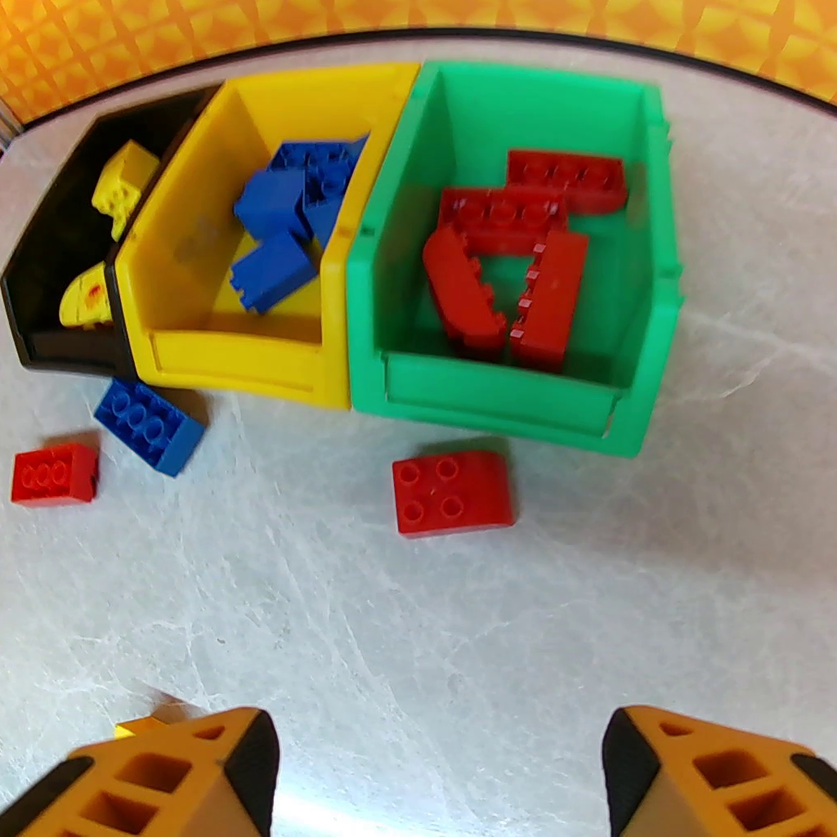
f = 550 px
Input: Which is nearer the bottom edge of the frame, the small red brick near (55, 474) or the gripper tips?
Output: the gripper tips
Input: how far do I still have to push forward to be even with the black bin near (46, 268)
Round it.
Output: 24 cm
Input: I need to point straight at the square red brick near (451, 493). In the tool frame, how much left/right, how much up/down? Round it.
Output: right: 1 cm and down: 4 cm
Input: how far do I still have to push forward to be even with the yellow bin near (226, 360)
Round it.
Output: 17 cm
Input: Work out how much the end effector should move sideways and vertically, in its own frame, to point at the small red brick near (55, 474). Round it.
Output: left: 22 cm and down: 5 cm
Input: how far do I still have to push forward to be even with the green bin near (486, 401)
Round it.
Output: 14 cm
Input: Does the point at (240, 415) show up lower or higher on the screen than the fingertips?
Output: higher
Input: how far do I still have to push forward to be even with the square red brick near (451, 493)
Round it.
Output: 14 cm
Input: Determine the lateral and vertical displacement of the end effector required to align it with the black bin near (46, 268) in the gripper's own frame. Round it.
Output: left: 25 cm and up: 6 cm
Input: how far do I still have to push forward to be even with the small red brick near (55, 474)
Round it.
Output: 17 cm
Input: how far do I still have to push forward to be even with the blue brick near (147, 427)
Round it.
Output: 17 cm
